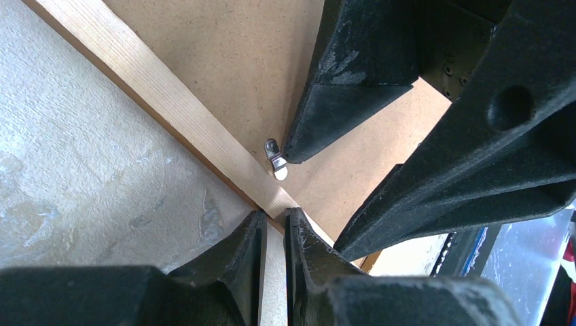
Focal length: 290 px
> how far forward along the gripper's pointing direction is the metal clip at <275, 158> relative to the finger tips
About 2 centimetres
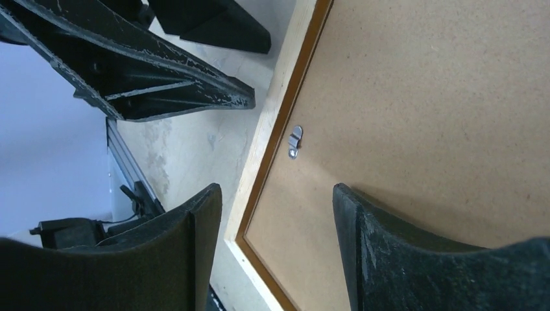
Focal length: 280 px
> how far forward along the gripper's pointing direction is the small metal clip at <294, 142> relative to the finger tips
About 4 centimetres
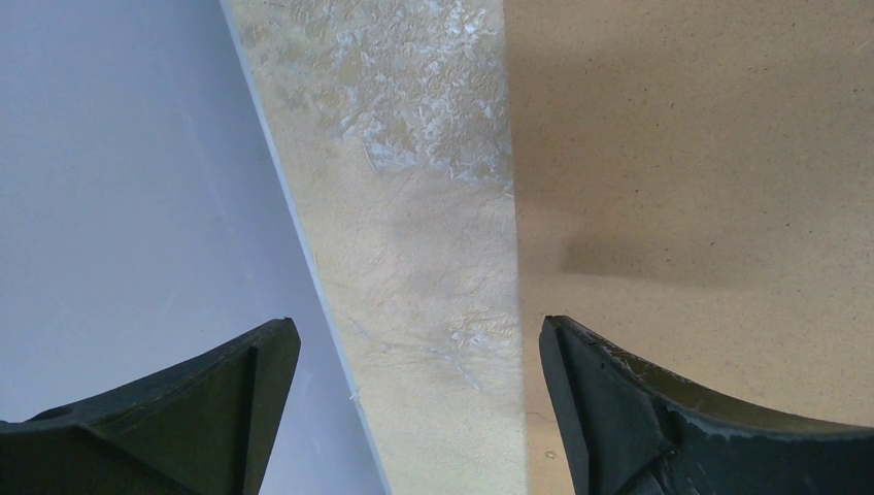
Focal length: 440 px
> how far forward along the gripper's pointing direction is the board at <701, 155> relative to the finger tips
About 3 centimetres
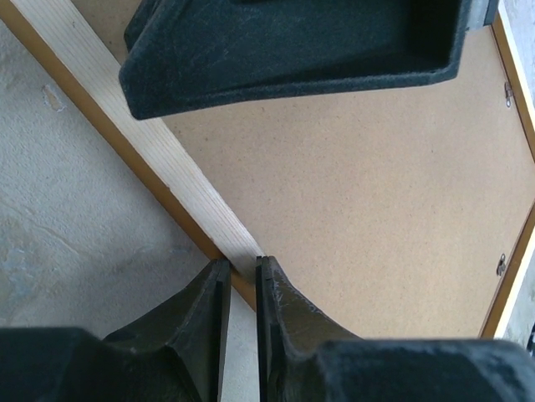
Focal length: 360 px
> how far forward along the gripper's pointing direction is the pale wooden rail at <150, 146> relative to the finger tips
About 2 centimetres
